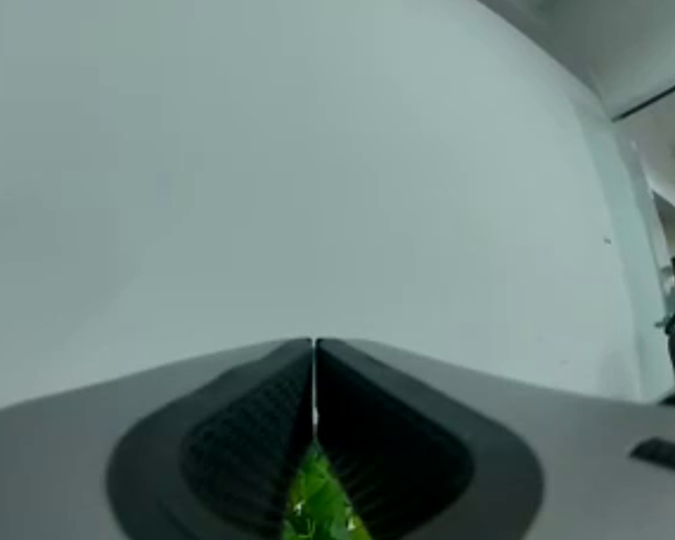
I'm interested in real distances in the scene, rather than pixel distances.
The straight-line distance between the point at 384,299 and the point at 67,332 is 20.6 inches.
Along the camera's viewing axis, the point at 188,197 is 20.1 inches out.
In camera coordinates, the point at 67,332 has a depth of 15.9 inches.
